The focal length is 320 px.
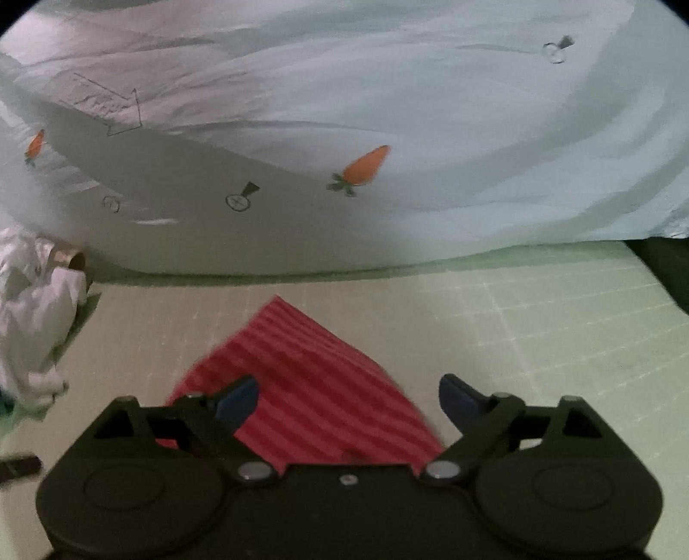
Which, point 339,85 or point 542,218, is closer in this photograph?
point 339,85

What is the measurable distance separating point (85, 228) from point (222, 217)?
266 millimetres

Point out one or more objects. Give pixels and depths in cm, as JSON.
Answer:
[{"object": "green mat", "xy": [538, 310], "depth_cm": 34.3}, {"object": "red checked cloth", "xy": [302, 388], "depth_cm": 28.6}]

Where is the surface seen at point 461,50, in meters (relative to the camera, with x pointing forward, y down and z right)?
(0.229, -0.243, 0.110)

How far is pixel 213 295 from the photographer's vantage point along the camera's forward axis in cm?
42.9

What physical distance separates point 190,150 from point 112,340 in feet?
0.99

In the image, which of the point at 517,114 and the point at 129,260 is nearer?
the point at 517,114

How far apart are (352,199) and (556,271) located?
30.7cm

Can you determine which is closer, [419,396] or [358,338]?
[419,396]

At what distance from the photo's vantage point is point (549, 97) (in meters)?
0.25

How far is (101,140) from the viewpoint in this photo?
25.6 centimetres

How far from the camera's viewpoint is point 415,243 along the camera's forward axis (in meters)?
0.39

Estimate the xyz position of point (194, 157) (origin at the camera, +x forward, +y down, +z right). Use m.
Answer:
(0.288, -0.149, -0.162)

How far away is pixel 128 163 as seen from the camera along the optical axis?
284mm

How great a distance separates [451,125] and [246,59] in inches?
8.38

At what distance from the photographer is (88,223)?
0.36 metres

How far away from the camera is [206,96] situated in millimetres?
247

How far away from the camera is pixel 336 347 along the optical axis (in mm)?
323
